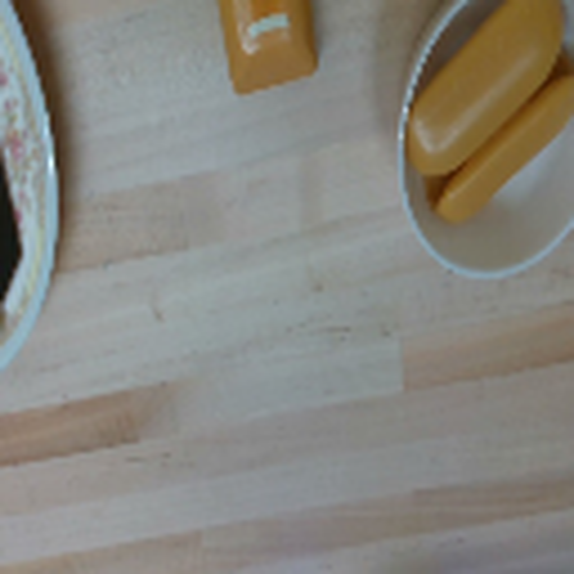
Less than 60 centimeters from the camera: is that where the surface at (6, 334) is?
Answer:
Yep
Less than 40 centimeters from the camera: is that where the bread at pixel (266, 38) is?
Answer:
Yep
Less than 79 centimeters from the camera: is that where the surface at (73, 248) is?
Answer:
Yep
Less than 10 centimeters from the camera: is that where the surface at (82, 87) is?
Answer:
Nope
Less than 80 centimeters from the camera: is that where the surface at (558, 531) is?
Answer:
Yep
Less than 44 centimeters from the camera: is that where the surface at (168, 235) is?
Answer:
Yep
